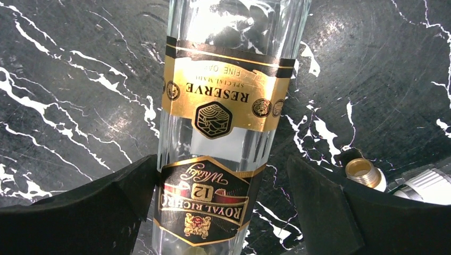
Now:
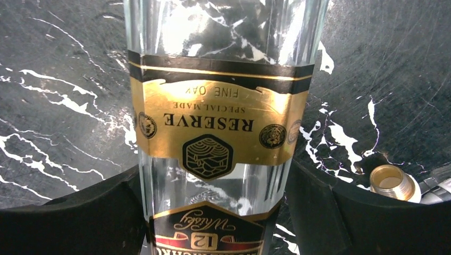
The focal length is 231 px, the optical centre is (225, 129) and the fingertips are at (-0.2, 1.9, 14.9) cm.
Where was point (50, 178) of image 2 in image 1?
[75, 145]
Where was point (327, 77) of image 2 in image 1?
[314, 79]
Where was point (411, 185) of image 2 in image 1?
[378, 175]
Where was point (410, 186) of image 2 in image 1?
[376, 176]
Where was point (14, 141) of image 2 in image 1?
[53, 109]
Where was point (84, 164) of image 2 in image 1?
[107, 135]
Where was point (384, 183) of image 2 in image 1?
[357, 173]
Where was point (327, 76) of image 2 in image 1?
[314, 78]
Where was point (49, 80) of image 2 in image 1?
[91, 61]
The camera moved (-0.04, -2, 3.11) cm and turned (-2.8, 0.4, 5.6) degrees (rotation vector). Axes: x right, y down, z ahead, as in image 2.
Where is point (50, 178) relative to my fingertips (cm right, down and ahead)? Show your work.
Match in image 1: (75, 145)
Lens distortion: small
Without the rotation = (75, 145) rotated by (2.8, -0.4, -5.6) degrees = (75, 148)
Parallax in y = 148 − 178 = -30 px
Pixels from centre = 148 − 129 = 19 px
Depth = (focal length × move down − pixels from centre × move ahead) / parallax = (231 × (-2) − 19 × 3.11) / (-30) = (-462 − 59.09) / (-30) = -521.09 / (-30) = 17.4 cm
Right of the camera ≈ -13.4 cm
Down from the camera ≈ 3.7 cm
Offset = (right, down, depth) − fingertips = (-13.4, 3.7, 17.4) − (-0.2, 1.9, 14.9) = (-13.2, 1.8, 2.5) cm
Between the fingers? no
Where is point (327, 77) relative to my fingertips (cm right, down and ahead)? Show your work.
Match in image 1: (314, 79)
Lens distortion: small
Without the rotation = (314, 79) rotated by (2.8, -0.4, -5.6) degrees = (307, 59)
Parallax in x = 307 − 327 = -20 px
Pixels from centre = 307 − 225 = 82 px
Depth = (focal length × move right − pixels from centre × move ahead) / parallax = (231 × (-0.04) − 82 × 3.11) / (-20) = (-9.24 − 255.02) / (-20) = -264.26 / (-20) = 13.2 cm
Right of the camera = (x − centre x) × depth / focal length = (327 − 225) × 13.2 / 231 = 5.8 cm
Down from the camera = (y − centre y) × depth / focal length = (77 − 129) × 13.2 / 231 = -3.0 cm
Offset = (right, down, depth) − fingertips = (5.8, -3.0, 13.2) − (-0.2, 1.9, 14.9) = (6.0, -4.9, -1.7) cm
Between the fingers? no
